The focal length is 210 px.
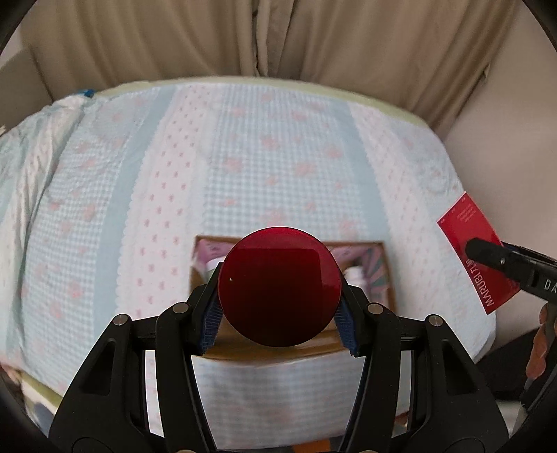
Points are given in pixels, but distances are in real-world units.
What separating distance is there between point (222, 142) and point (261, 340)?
20.84 inches

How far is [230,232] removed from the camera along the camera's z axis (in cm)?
42.9

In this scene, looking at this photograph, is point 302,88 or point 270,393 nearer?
point 270,393

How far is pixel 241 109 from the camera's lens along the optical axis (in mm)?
595

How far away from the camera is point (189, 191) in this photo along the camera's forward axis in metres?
0.45

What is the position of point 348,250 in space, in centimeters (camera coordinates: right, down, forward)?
(12.5, 5.8, 36.5)

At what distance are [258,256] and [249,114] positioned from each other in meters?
0.60

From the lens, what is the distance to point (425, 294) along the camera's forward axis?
1.434 feet

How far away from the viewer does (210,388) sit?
27.7 cm

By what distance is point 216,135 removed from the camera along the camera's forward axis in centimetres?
53.5

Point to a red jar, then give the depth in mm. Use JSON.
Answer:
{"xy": [279, 286], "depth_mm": 85}

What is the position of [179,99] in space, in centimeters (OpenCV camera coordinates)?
(-32.9, -39.3, 58.5)

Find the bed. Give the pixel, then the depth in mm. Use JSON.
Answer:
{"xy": [279, 157], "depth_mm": 533}

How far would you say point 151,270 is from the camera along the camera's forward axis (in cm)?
36.2

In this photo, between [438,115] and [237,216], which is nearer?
[237,216]

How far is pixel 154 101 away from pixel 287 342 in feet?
2.60

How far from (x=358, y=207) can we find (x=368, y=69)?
0.57m

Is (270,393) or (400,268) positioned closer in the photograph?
(270,393)

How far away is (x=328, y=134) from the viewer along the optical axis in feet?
1.99
